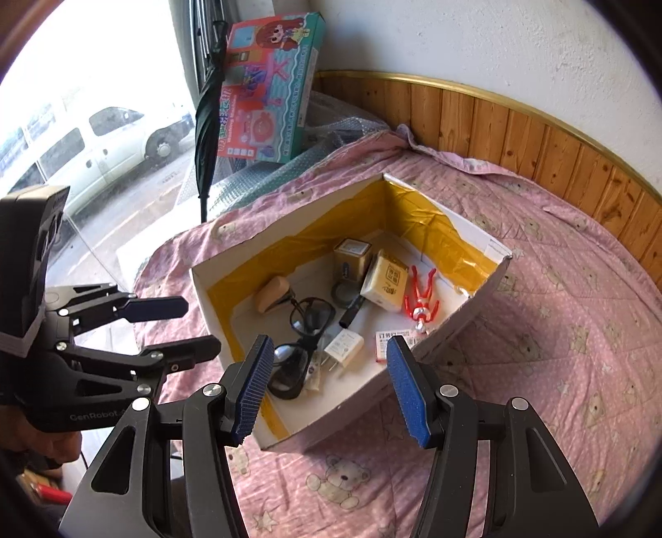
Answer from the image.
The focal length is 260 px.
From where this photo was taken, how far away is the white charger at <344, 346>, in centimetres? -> Maybe 29.6 centimetres.
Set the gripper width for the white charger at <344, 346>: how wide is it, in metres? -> My estimate is 0.042 metres.
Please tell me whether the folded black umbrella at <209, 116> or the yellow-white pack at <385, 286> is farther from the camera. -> The farther one is the folded black umbrella.
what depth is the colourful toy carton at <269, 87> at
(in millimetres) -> Looks like 561 millimetres.
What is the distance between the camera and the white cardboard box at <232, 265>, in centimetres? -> 31.0 centimetres.
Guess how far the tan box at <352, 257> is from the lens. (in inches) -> Roughly 13.5 inches.
